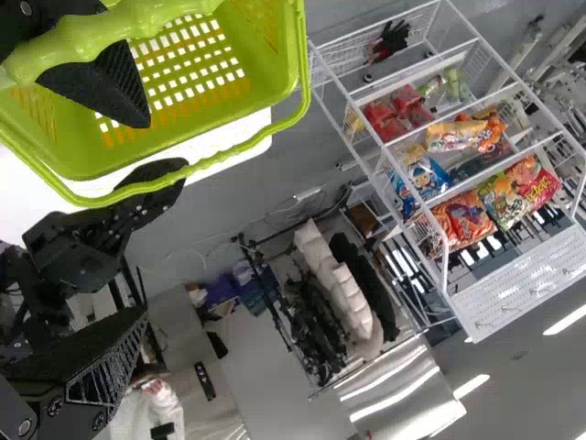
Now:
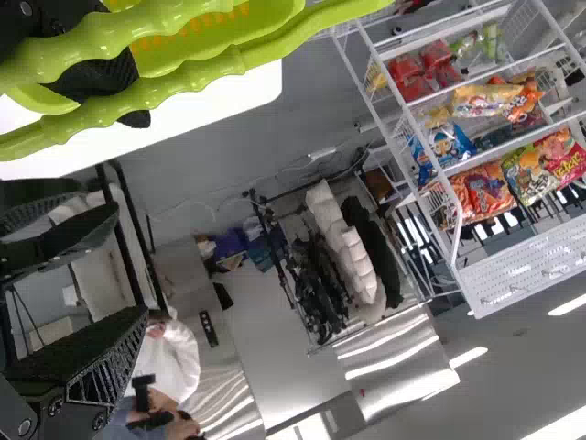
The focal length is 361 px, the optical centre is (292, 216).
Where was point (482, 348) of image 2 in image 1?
[483, 376]
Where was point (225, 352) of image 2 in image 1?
[223, 405]
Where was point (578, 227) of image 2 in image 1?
[556, 245]
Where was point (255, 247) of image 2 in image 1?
[248, 292]
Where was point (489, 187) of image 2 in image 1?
[469, 214]
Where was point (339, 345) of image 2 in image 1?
[340, 385]
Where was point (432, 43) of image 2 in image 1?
[402, 88]
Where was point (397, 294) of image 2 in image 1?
[394, 327]
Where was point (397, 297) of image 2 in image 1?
[394, 330]
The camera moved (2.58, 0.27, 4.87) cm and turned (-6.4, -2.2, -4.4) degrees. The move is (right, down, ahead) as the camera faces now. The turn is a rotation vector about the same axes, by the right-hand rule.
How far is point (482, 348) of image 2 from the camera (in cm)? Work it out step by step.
In image 1: (483, 376)
Lens distortion: small
Without the rotation = (483, 376) rotated by (6.4, 2.2, 4.4) degrees = (481, 347)
Shift in x = 481 − 482 = -1 px, too small to triangulate
Depth ≈ 504.1 cm
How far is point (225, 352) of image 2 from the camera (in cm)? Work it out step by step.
In image 1: (223, 405)
Lens distortion: small
Without the rotation = (223, 405) rotated by (6.4, 2.2, 4.4) degrees = (228, 350)
Shift in x = 228 − 225 = 3 px, too small to triangulate
Depth ≈ 356.2 cm
